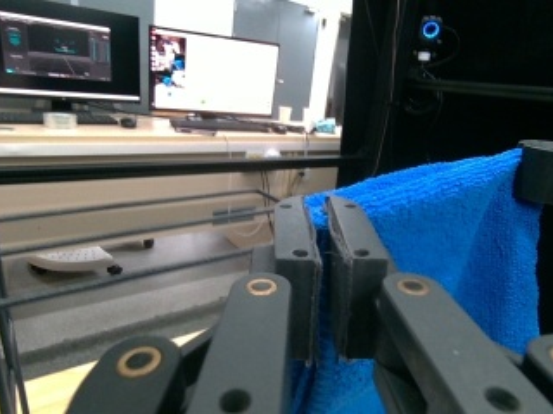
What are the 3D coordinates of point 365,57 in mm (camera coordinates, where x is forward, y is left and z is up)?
(1414, -337, 565)

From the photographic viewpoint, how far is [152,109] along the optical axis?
1686 millimetres

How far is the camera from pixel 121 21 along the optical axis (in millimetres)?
1525

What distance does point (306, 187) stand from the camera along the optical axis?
177.2 centimetres

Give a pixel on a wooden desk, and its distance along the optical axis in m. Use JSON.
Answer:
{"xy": [127, 137], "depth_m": 1.305}

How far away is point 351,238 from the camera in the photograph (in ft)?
0.271

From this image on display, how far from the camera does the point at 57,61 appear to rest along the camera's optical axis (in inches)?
56.61

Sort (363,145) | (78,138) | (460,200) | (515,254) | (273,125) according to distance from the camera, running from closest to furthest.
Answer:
(460,200), (515,254), (78,138), (363,145), (273,125)

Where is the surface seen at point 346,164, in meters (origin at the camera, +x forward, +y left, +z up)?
(1.527, -0.285, 0.172)

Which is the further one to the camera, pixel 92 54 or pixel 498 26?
pixel 92 54

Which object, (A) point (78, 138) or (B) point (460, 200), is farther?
(A) point (78, 138)

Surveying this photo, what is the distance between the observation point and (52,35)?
1404 millimetres

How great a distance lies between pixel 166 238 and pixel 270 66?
3.756 ft

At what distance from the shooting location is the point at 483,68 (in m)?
1.320

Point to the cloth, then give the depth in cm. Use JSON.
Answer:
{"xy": [438, 233], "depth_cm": 15.2}

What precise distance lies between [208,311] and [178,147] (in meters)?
0.712

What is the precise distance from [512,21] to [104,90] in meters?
1.541

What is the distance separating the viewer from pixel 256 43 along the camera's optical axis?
5.855ft

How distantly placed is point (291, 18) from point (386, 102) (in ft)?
14.150
